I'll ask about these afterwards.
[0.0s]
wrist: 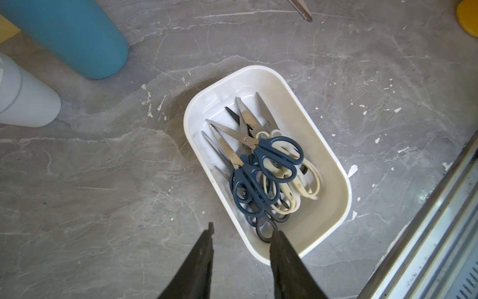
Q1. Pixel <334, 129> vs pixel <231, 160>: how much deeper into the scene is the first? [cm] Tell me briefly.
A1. Roughly 4.4 centimeters farther from the camera.

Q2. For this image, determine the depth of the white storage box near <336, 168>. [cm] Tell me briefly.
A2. 23.5 centimeters, roughly.

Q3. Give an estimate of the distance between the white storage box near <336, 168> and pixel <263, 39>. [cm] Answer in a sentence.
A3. I'd say 26.6 centimeters.

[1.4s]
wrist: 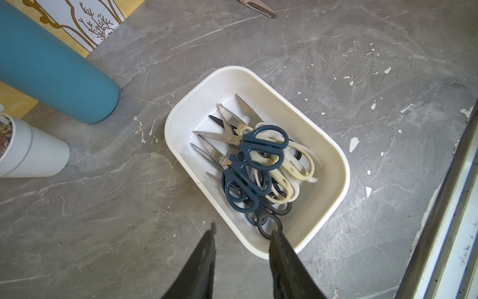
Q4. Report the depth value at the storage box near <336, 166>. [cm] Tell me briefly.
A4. Maybe 21.6 centimeters.

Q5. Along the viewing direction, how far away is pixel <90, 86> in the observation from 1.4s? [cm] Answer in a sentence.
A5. The depth is 28.6 centimeters.

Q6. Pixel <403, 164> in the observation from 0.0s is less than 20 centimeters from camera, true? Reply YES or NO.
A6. NO.

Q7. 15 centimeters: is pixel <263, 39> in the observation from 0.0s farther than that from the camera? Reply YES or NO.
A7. YES.

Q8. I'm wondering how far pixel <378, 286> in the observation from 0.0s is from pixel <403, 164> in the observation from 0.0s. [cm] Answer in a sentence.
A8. That's roughly 20.1 centimeters.

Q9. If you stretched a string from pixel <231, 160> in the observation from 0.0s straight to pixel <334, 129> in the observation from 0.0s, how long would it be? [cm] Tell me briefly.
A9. Just about 19.9 centimeters.

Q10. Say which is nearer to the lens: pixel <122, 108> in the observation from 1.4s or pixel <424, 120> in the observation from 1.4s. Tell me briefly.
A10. Pixel <424, 120> in the observation from 1.4s.

